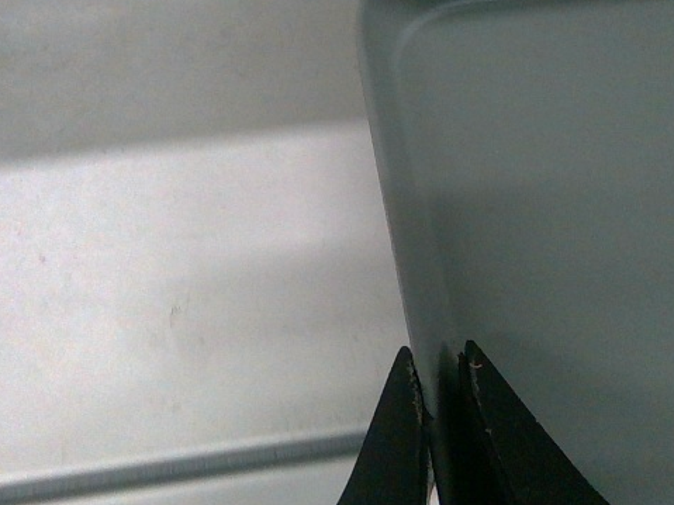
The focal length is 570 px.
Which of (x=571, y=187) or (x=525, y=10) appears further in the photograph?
(x=525, y=10)

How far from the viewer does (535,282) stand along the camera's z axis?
4.32 inches

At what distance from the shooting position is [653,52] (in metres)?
0.138

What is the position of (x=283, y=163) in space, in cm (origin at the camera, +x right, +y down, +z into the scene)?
(-2.3, -3.8, 24.3)

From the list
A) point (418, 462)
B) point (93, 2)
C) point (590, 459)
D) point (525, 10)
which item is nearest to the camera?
point (418, 462)

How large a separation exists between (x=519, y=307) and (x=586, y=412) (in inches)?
0.88

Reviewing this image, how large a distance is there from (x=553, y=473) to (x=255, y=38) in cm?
27.7

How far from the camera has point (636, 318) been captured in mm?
104

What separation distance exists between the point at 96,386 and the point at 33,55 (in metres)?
0.199

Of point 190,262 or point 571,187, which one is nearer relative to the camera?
point 571,187

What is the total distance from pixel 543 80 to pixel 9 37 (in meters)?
0.297

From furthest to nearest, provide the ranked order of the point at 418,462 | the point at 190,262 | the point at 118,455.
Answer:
the point at 190,262
the point at 118,455
the point at 418,462

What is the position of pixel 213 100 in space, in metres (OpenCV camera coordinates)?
(-0.058, -0.072, 0.271)

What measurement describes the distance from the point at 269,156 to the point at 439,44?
0.382ft

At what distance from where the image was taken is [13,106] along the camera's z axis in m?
0.282

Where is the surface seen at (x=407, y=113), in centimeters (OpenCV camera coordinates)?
(1.7, -3.4, 13.5)

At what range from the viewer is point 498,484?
72 millimetres

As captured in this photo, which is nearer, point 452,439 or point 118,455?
point 452,439

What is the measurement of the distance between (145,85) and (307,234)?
12.6 cm

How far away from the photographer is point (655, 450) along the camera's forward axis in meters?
0.093

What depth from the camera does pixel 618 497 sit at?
3.51 inches

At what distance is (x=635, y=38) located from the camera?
0.141m

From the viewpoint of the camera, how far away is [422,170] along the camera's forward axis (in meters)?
0.127
